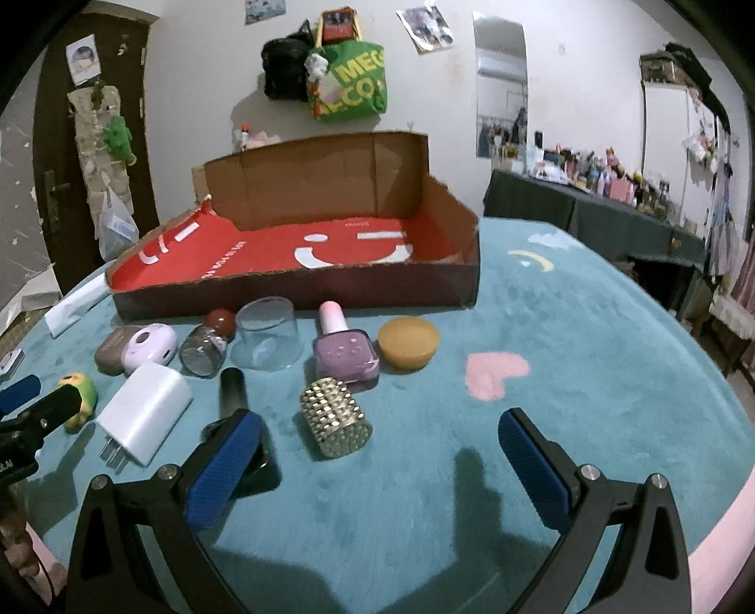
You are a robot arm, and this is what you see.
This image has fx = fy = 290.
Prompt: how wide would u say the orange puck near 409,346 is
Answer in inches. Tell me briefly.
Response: Best guess: 1.4 inches.

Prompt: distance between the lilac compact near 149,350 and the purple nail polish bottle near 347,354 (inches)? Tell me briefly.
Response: About 5.8 inches.

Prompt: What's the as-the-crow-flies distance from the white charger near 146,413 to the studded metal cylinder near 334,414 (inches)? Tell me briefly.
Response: Around 4.2 inches, point to point.

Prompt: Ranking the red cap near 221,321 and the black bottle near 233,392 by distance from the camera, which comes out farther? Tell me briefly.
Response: Farther: the red cap

